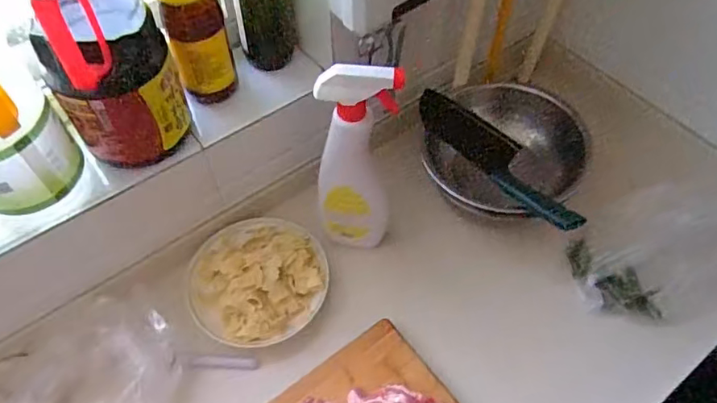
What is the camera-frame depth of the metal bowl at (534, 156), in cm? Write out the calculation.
Edge pixels: (422, 150), (589, 150)
Real size across the line of sight ≈ 23.2 cm
Size in pixels = 589 − 422 = 167 px
Focal length ≈ 540 px
Depth = focal length × real size ÷ size in pixels = 540 × 23.2 ÷ 167 = 75.0 cm
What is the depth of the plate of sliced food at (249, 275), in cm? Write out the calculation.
Edge pixels: (187, 282), (329, 282)
Real size across the line of sight ≈ 18.4 cm
Size in pixels = 329 − 187 = 142 px
Depth = focal length × real size ÷ size in pixels = 540 × 18.4 ÷ 142 = 70.0 cm
